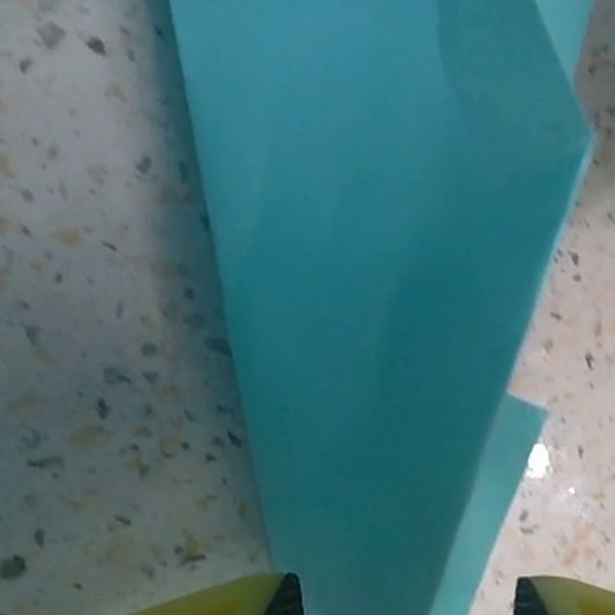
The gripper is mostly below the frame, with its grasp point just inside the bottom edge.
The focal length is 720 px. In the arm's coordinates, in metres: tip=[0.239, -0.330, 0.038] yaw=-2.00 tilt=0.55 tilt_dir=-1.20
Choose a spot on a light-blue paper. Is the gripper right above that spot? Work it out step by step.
Light-blue paper: pixel (380, 54)
Going straight down, the gripper lands at: (347, 546)
Error right in the picture ≈ 0.004 m
Error up in the picture ≈ 0.077 m
Picture right, in the arm's axes = (cos(yaw), sin(yaw)) = (cos(-2.00), sin(-2.00)) = (-0.416, -0.909)
Picture up, in the arm's axes = (-sin(yaw), cos(yaw)) = (0.909, -0.416)
Move = error right × picture right + error up × picture up = 0.004 × (-0.416, -0.909) + 0.077 × (0.909, -0.416) = (0.068, -0.036) m
Target = tip + move = (0.239, -0.330) + (0.068, -0.036) = (0.307, -0.366) m
Distance to move = √(0.068² + (-0.036)²) = 0.077 m
Lined up (within 0.02 m)? 0.077 ≥ 0.02, so no
